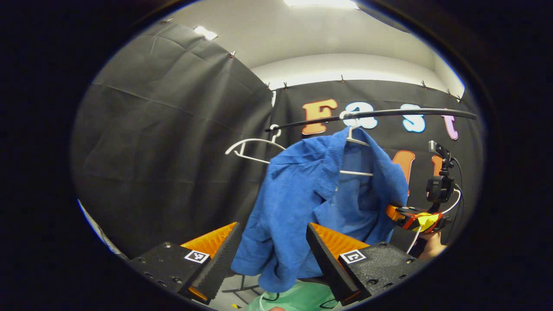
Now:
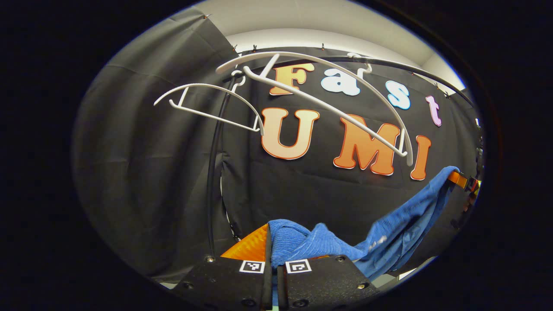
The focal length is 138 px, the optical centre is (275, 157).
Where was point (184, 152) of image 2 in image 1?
[236, 179]
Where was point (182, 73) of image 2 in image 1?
[230, 116]
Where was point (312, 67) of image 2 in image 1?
[335, 104]
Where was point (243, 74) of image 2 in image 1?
[279, 128]
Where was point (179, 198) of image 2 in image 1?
[229, 213]
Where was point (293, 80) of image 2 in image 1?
[321, 119]
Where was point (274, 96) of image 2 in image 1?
[306, 135]
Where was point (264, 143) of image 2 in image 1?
hidden
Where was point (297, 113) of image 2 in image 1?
hidden
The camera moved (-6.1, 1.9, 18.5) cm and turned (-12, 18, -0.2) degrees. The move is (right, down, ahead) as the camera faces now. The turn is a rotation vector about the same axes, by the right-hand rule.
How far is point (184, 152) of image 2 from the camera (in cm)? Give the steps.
In image 1: (236, 179)
Lens distortion: too large to triangulate
Depth by eye: about 56.9 cm
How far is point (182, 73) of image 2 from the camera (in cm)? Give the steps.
In image 1: (230, 116)
Lens distortion: too large to triangulate
Depth by eye: about 41.7 cm
